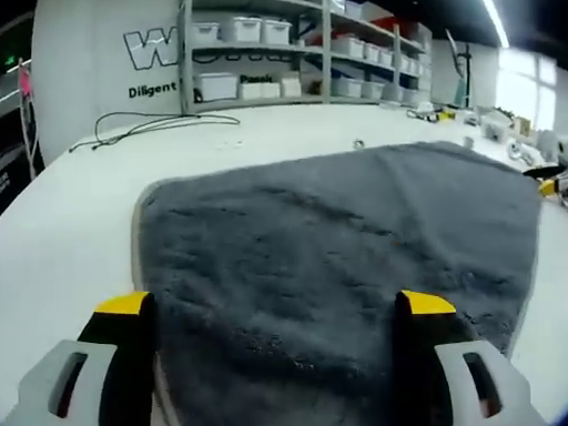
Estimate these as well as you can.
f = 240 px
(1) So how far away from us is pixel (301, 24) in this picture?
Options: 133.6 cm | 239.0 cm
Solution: 239.0 cm
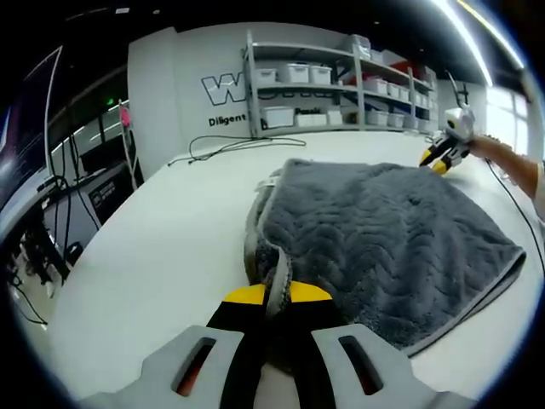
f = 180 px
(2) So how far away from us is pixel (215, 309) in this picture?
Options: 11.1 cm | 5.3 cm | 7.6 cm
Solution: 11.1 cm
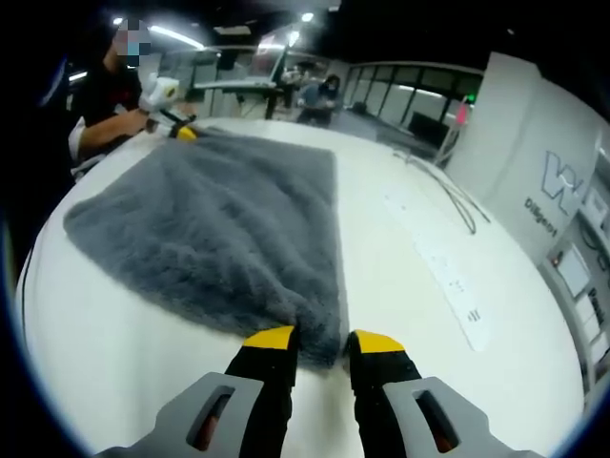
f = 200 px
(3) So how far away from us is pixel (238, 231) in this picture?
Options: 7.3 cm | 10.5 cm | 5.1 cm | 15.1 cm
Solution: 15.1 cm
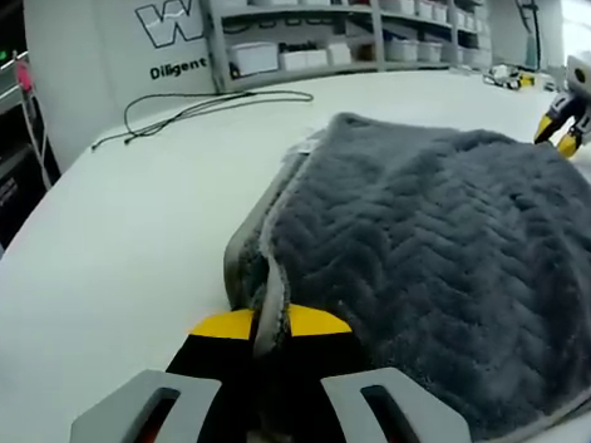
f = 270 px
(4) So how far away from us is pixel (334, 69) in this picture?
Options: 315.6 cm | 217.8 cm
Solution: 217.8 cm
